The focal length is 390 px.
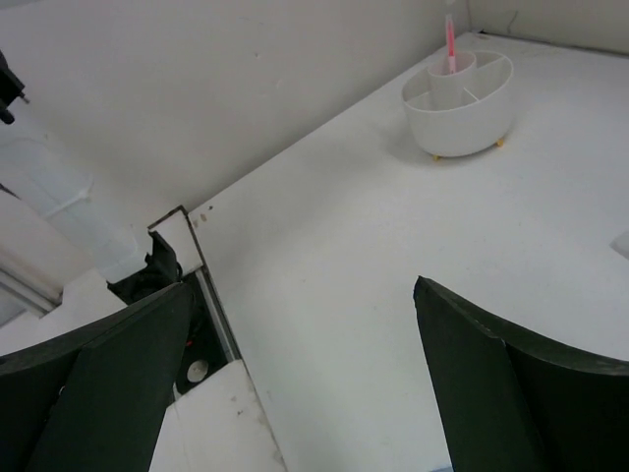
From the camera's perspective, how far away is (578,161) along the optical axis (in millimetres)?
479

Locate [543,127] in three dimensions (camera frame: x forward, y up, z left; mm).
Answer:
(543, 157, -320)

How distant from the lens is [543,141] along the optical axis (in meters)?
0.525

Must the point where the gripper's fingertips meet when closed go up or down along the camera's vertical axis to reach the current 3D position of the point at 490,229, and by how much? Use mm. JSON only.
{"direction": "up", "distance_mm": 30}

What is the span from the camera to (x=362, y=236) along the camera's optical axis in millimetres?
538

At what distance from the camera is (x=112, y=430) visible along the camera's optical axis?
92mm

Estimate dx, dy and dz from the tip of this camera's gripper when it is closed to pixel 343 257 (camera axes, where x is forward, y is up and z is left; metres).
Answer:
(0.377, -0.006, -0.042)

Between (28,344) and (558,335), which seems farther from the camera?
(28,344)

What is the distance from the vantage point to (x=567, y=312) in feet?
1.203

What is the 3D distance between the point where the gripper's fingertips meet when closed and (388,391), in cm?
28.0

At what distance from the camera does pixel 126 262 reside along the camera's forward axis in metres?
0.423

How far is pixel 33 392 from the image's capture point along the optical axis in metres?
0.067

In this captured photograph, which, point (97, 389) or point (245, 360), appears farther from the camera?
point (245, 360)

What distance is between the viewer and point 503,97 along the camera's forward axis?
1.623 feet

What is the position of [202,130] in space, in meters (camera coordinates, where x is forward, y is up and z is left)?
(0.713, 0.199, 0.209)

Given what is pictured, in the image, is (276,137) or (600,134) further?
(276,137)

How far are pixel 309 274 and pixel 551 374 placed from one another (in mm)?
471

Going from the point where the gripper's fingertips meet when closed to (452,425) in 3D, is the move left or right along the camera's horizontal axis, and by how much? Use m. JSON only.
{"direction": "right", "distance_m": 0.044}

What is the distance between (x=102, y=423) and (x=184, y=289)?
59mm

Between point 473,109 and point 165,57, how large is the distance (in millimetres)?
483

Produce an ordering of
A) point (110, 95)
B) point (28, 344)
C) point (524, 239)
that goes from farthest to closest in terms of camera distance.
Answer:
point (28, 344)
point (110, 95)
point (524, 239)

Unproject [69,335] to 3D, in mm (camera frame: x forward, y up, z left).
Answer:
(93, -24, 60)

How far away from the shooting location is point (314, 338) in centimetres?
45.8

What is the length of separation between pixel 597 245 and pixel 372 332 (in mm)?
251

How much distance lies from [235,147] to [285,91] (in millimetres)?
145

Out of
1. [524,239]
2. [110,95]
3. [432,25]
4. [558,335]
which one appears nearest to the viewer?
[558,335]
